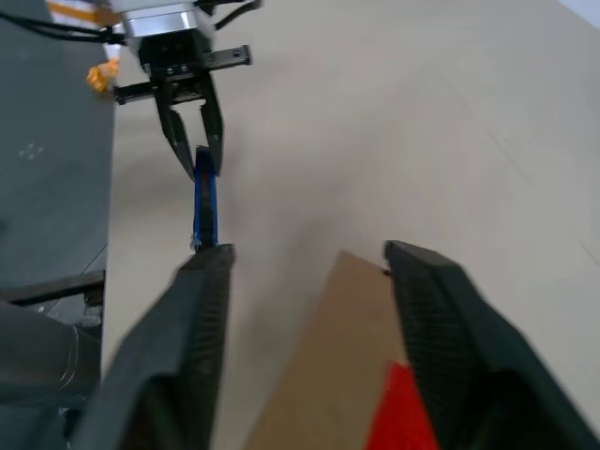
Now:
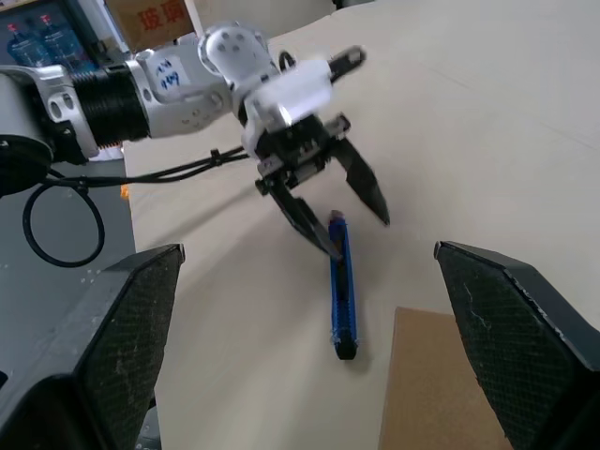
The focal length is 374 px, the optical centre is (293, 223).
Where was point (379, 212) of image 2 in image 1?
moved
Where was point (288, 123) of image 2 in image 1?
moved
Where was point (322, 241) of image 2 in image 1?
moved
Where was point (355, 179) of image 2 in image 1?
moved
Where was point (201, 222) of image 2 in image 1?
hidden
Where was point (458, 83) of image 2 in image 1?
[446, 89]
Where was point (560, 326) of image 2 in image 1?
on the gripper
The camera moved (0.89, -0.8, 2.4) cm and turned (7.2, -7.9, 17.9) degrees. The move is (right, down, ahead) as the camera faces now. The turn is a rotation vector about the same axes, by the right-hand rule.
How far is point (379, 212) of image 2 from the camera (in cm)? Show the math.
Match in image 1: it moved, so can't triangulate
Depth ≈ 26.5 cm
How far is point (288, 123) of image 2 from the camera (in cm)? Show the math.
Match in image 1: it moved, so can't triangulate
Depth ≈ 22.7 cm
